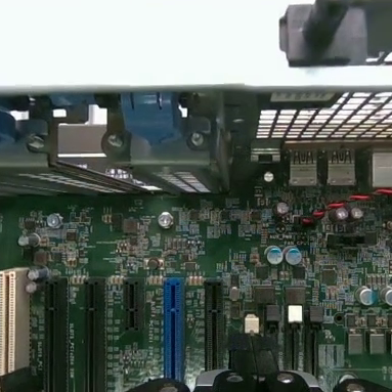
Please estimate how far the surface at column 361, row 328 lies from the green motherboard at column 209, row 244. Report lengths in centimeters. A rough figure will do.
9 centimeters.
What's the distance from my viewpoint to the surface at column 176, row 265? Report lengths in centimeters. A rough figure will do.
21 centimeters.
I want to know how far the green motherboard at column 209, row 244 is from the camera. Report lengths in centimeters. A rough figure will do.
21 centimeters.
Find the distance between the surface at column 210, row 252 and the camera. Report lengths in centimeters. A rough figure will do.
21 centimeters.
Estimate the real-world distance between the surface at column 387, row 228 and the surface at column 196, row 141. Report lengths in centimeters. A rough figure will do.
14 centimeters.
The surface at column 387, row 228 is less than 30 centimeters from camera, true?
Yes.
